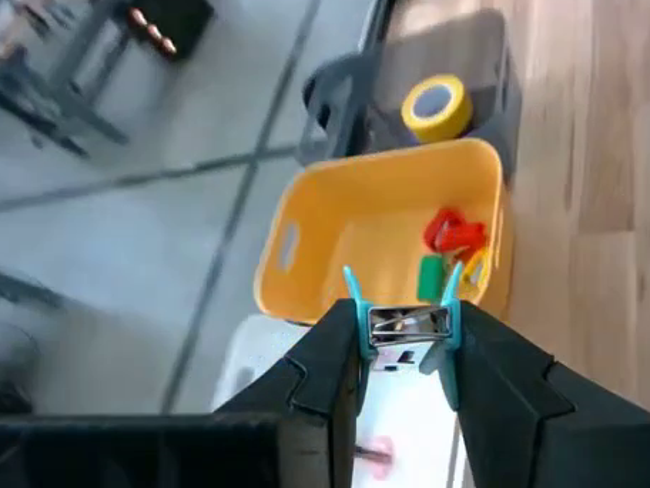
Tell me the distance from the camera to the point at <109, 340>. 2.30 metres
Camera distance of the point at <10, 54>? 2.76 metres
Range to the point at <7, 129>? 5.04 metres
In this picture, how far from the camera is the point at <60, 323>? 2.63 metres
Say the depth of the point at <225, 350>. 1.81 metres
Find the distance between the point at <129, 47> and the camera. 3.92 metres
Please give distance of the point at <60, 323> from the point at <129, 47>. 2.41 metres
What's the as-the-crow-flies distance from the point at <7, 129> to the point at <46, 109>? 2.26 metres
